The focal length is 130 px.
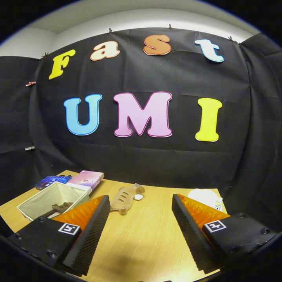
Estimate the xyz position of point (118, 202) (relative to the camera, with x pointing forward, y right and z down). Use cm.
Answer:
(50.7, -10.2, 31.5)

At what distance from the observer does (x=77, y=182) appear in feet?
2.03

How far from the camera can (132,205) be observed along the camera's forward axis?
0.56 m

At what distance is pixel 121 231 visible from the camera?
1.229 ft

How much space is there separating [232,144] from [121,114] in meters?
0.79

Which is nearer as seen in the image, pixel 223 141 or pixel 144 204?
pixel 144 204

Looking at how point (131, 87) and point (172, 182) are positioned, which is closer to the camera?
point (131, 87)

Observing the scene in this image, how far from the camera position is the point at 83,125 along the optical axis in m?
0.85

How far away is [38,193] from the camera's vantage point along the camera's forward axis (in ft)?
1.18

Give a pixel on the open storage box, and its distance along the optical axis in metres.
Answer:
(52, 200), 0.426 metres

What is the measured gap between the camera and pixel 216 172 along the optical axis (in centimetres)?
78.5

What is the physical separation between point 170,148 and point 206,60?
770mm

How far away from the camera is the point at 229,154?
0.75 m

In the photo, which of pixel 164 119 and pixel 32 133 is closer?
pixel 164 119

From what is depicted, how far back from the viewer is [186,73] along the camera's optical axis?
0.68m

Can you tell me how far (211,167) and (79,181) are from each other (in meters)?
0.85

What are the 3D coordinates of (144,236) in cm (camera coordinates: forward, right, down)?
(35.0, 1.2, 40.6)

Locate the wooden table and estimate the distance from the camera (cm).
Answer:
[138, 239], 33.4 cm

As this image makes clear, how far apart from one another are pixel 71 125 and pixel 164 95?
2.316 ft
